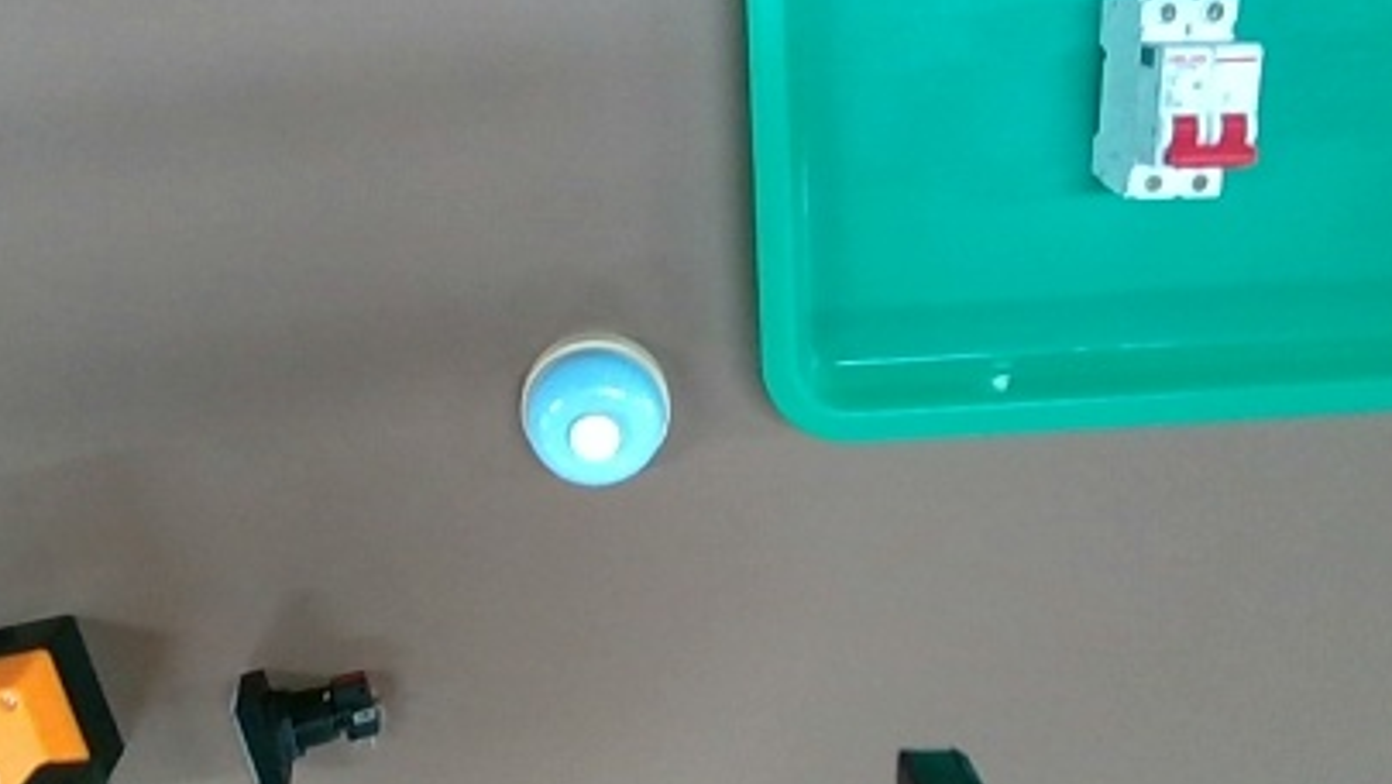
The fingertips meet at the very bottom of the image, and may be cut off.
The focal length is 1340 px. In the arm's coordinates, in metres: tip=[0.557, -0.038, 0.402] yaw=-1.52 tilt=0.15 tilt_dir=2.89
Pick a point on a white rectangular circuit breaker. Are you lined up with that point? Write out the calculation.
White rectangular circuit breaker: at (1184, 80)
Going straight down, the gripper lands at: (599, 183)
Error right in the image: about 0.213 m
Error up in the image: about 0.047 m
Image right, in the arm's axes = (cos(yaw), sin(yaw)) = (cos(-1.52), sin(-1.52)) = (0.051, -0.999)
Image up, in the arm's axes = (-sin(yaw), cos(yaw)) = (0.999, 0.051)
Move = error right * image right + error up * image up = 0.213 * (0.051, -0.999) + 0.047 * (0.999, 0.051) = (0.058, -0.210) m
Goal = tip + move = (0.557, -0.038) + (0.058, -0.210) = (0.615, -0.248) m
Distance to move = sqrt(0.058^2 + (-0.210)^2) = 0.218 m
Lined up (within 0.02 m)? 0.218 >= 0.02, so no
